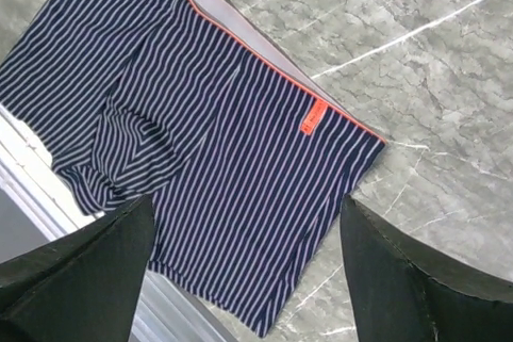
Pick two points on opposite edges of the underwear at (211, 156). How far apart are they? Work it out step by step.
Physical size ≈ 35.0 cm
Edges: (43, 5), (315, 250)
Size in the image = √((315 − 43)² + (250 − 5)²) = 366 px
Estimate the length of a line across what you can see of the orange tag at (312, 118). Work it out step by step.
Physical size ≈ 3.0 cm
Edges: (304, 133), (323, 101)
Size in the image = √((323 − 304)² + (133 − 101)²) = 37 px
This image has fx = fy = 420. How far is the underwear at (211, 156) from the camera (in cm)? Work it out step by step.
Distance = focal length × physical size / size in the image = 420 × 35.0 / 366 = 40.2 cm
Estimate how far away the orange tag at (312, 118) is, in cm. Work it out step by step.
Distance = focal length × physical size / size in the image = 420 × 3.0 / 37 = 34.1 cm
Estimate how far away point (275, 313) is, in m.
0.396
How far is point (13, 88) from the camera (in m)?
0.432
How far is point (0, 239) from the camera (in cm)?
50.5
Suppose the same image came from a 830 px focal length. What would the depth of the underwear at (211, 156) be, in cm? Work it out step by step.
Distance = focal length × physical size / size in the image = 830 × 35.0 / 366 = 79.4 cm
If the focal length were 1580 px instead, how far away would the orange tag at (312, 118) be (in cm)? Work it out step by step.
Distance = focal length × physical size / size in the image = 1580 × 3.0 / 37 = 128.1 cm
